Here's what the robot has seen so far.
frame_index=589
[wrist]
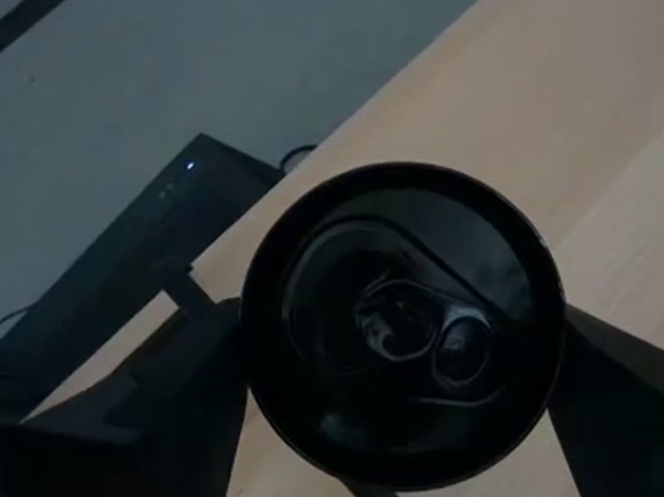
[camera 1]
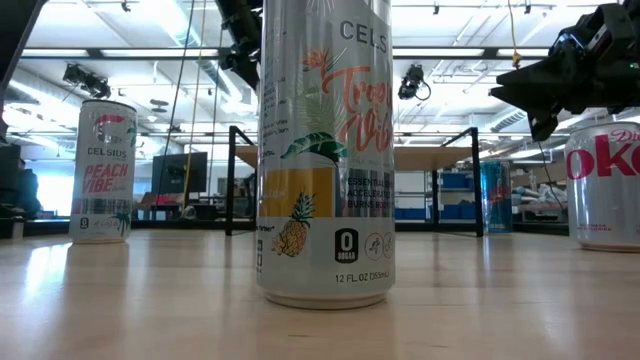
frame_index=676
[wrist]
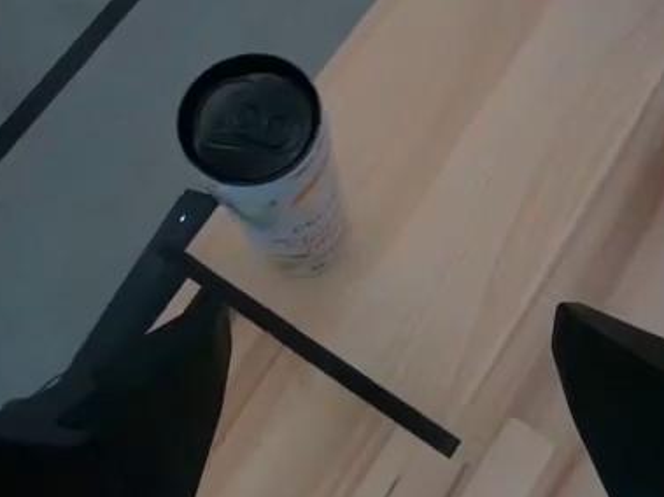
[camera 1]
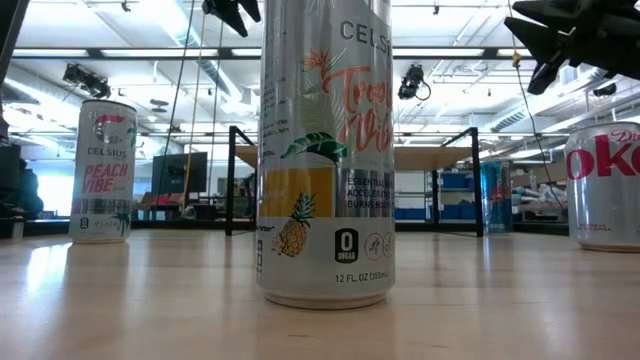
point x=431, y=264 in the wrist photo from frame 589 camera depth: 0.10 metres
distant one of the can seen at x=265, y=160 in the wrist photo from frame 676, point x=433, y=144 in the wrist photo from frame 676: point x=433, y=144 in the wrist photo from frame 676
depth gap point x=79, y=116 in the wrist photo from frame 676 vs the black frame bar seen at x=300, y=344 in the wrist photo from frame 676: 1.19 metres
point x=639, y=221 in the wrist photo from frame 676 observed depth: 0.49 metres
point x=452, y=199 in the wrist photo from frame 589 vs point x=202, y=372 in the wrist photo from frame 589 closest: point x=202, y=372 in the wrist photo from frame 589
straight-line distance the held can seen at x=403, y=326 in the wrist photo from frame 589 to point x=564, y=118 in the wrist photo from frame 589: 0.21 metres
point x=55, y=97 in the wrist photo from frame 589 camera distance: 1.34 metres
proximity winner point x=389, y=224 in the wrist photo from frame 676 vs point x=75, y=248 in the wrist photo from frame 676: point x=389, y=224 in the wrist photo from frame 676
